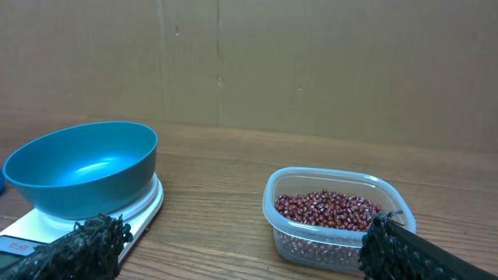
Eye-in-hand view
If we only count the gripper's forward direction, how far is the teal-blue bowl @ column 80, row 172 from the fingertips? ~0.241 metres.
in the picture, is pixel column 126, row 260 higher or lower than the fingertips Lower.
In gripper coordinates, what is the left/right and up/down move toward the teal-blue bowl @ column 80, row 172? 0.246 metres left and 0.126 metres down.
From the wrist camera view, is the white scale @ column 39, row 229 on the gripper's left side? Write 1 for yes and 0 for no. 1
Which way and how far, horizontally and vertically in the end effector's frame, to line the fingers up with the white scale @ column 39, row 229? 0.249 metres left and 0.151 metres down.
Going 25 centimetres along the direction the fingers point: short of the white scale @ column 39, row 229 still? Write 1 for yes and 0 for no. 0
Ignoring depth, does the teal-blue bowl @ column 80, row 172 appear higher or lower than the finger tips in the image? Higher.
